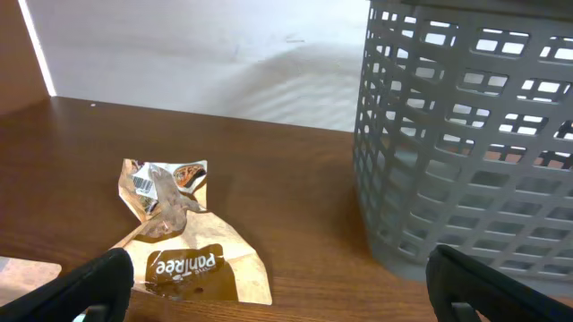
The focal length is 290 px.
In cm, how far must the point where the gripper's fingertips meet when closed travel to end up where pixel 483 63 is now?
16.6

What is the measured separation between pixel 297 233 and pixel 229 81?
1.238 ft

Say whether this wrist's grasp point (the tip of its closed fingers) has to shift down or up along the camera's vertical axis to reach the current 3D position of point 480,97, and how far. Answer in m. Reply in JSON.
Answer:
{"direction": "up", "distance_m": 0.074}

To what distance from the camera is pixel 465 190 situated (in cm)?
22.1

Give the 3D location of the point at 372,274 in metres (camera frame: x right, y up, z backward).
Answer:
(0.089, -0.119, -0.306)

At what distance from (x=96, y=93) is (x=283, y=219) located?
53.7cm

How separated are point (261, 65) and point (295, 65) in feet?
0.222

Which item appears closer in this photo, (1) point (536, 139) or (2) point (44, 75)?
(1) point (536, 139)

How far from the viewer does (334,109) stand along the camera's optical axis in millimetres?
608

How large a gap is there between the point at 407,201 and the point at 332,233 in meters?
0.128

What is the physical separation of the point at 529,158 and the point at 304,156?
0.346 metres

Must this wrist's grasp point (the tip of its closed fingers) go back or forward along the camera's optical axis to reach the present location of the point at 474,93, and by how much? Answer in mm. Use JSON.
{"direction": "forward", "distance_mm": 85}

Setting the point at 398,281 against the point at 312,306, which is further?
the point at 398,281

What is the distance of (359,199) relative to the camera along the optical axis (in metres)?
0.400

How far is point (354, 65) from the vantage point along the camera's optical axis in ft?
1.846

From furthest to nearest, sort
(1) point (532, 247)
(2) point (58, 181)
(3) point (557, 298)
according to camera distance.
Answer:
(2) point (58, 181) > (3) point (557, 298) > (1) point (532, 247)

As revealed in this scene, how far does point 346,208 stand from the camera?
39.8 centimetres

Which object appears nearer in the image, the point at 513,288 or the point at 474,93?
the point at 513,288

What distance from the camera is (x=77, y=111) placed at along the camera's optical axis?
58.0 centimetres

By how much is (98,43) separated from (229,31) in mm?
270

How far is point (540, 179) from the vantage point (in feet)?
0.697

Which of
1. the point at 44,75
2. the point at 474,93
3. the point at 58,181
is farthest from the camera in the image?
the point at 44,75

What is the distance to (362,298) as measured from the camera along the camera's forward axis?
28.0 centimetres

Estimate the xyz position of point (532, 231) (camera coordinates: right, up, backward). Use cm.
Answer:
(20.2, -5.8, -23.7)

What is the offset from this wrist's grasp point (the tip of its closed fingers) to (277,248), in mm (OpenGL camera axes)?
(-10, -63, -229)

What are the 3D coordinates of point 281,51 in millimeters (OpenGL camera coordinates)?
(-11, 213, -560)

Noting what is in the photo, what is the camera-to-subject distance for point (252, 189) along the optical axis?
1.364 feet
